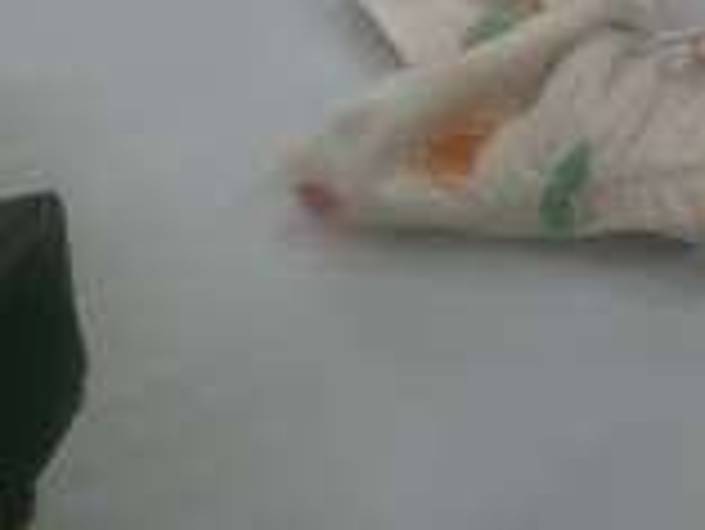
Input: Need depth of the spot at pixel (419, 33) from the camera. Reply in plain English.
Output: Seen from the camera, the spot at pixel (419, 33) lies at a depth of 30.6 cm.
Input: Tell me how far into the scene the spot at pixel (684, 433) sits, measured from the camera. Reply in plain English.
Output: The picture puts the spot at pixel (684, 433) at a depth of 21.9 cm.
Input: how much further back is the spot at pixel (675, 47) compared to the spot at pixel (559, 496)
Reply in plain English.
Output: The extra depth of the spot at pixel (675, 47) over the spot at pixel (559, 496) is 3.6 cm.
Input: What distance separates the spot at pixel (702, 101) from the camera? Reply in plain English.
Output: The camera is separated from the spot at pixel (702, 101) by 24.0 cm.
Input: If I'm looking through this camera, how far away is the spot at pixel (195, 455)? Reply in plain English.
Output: The camera depth at the spot at pixel (195, 455) is 22.9 cm.
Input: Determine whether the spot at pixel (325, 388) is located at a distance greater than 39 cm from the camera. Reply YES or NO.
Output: NO
